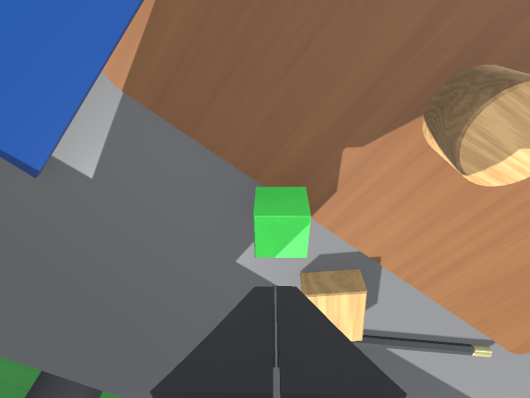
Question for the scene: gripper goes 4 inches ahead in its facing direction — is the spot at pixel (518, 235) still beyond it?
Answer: No.
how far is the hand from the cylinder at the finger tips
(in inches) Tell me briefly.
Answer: 3.7 inches from the fingertips.
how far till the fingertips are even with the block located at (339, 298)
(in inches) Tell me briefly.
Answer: Close to 1.2 inches.
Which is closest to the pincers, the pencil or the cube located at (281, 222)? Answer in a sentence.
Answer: It's the cube that's closer.
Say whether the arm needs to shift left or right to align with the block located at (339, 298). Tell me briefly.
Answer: Right.
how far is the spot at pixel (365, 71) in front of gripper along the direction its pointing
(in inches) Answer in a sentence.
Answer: The spot at pixel (365, 71) is 1.8 inches ahead.
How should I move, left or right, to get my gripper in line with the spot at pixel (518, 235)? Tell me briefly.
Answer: Right, that's it.
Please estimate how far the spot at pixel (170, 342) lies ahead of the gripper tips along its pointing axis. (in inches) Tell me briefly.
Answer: Something like 1.9 inches.
